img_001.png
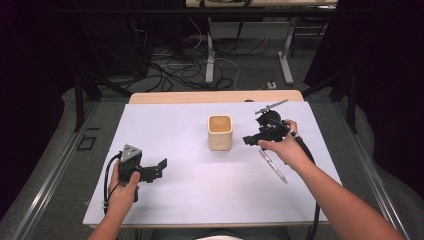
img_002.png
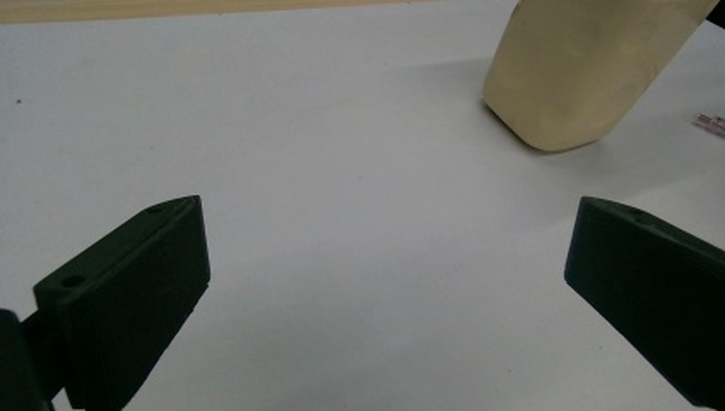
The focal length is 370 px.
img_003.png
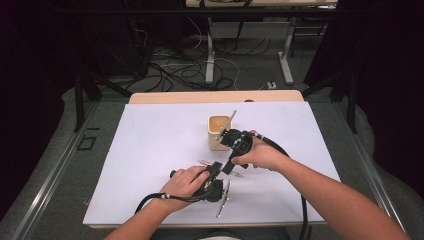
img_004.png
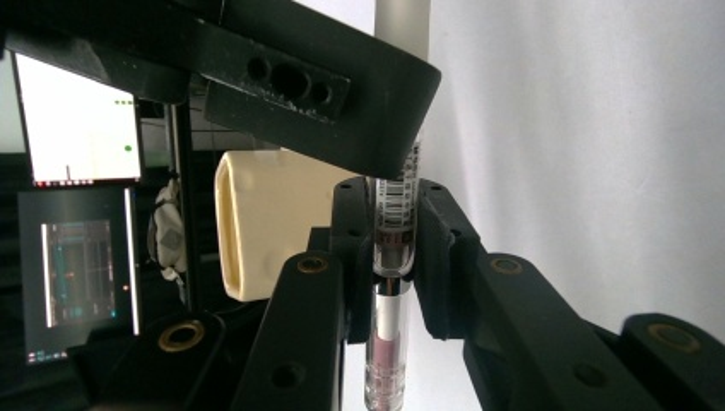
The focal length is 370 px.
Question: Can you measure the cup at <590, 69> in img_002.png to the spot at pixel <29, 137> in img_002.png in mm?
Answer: 335

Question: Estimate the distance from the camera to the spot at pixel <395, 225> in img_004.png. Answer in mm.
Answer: 94

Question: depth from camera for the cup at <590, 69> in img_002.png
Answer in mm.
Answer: 212

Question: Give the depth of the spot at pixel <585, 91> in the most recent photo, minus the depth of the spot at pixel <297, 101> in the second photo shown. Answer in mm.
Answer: -136

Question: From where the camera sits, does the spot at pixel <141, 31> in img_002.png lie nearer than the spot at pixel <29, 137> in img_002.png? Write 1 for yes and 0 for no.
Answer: 0

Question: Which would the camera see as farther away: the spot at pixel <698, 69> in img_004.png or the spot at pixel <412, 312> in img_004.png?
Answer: spot at pixel <412, 312> in img_004.png

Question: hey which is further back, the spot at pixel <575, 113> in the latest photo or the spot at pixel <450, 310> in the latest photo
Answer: spot at pixel <575, 113> in the latest photo

